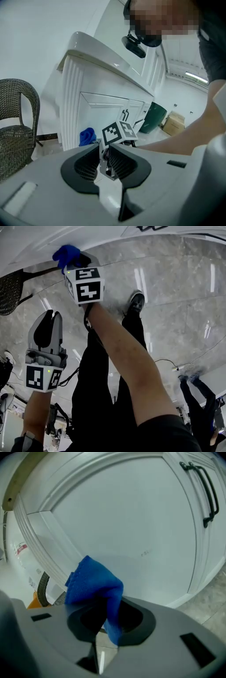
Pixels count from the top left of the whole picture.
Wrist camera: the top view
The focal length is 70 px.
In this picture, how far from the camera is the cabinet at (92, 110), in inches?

9.7 inches

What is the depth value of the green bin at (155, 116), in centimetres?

112.7 centimetres

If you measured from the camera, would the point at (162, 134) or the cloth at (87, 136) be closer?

The cloth at (87, 136)

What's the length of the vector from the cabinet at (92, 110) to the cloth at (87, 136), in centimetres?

10.5 centimetres

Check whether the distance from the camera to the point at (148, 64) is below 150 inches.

Yes

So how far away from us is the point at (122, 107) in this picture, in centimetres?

39.0 centimetres

